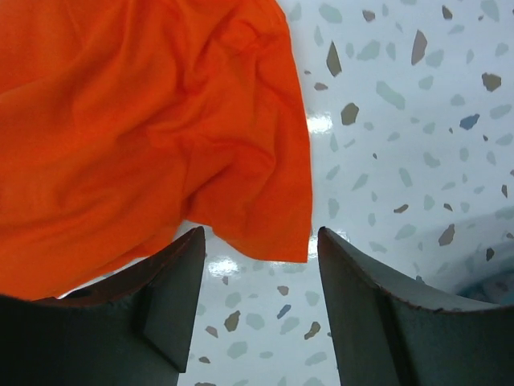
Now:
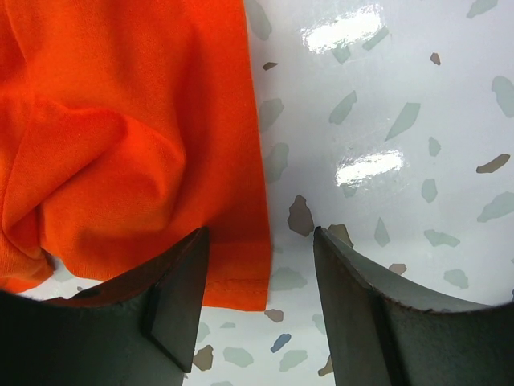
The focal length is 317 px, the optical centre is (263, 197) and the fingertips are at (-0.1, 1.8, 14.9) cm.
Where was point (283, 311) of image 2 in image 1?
[289, 287]
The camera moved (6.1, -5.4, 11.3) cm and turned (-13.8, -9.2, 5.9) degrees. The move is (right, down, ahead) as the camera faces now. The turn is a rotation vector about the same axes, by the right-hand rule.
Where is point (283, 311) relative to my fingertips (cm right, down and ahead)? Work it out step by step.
Match in image 1: (289, 287)
Lens distortion: small
Corrected for the turn = (289, 287) rotated by (13.8, 9.2, -5.9) degrees = (345, 204)
Disparity in y = 204 - 311 = -107 px
Pixels from centre = 204 - 197 = 7 px
Depth = (focal length * move down - pixels from centre * move ahead) / disparity = (317 * (-5.4) - 7 * 11.3) / (-107) = (-1711.8 - 79.1) / (-107) = -1790.9 / (-107) = 16.7 cm
Right of the camera = (x - centre x) * depth / focal length = (283 - 263) * 16.7 / 317 = 1.1 cm
Down from the camera = (y - centre y) * depth / focal length = (311 - 197) * 16.7 / 317 = 6.0 cm
Offset = (right, down, depth) - fingertips = (1.1, 6.0, 16.7) - (-0.1, 1.8, 14.9) = (1.2, 4.2, 1.8) cm
Between the fingers? no
